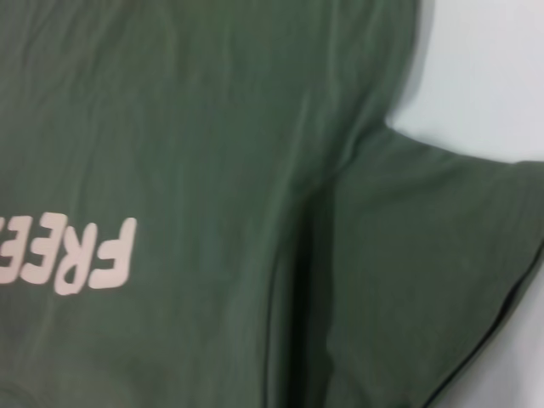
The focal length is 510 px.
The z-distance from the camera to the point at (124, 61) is 407 mm.
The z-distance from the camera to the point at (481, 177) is 230 mm.
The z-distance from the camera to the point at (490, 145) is 237 mm.
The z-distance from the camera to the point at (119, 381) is 300 mm.
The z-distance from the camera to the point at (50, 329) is 347 mm.
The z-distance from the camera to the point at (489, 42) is 254 mm.
